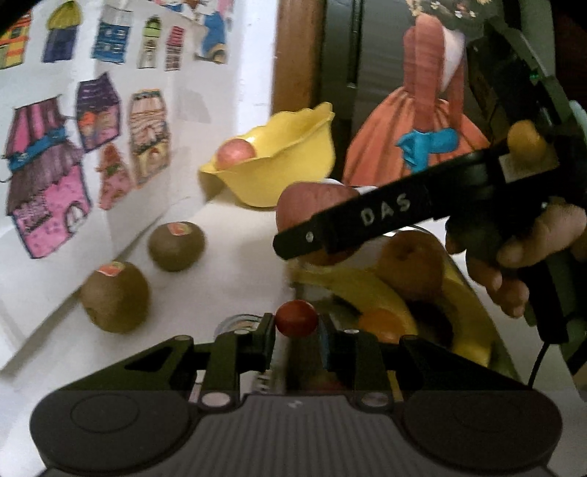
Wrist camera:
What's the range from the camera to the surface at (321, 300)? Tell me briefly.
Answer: Close to 9.6 inches.
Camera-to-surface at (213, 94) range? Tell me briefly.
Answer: Around 14.7 inches.
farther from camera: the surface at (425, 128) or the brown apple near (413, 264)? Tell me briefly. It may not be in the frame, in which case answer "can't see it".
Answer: The surface at (425, 128) is farther.
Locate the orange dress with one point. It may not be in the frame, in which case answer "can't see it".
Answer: (415, 121)
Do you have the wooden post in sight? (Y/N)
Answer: Y
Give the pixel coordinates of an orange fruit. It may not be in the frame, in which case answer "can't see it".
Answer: (382, 323)
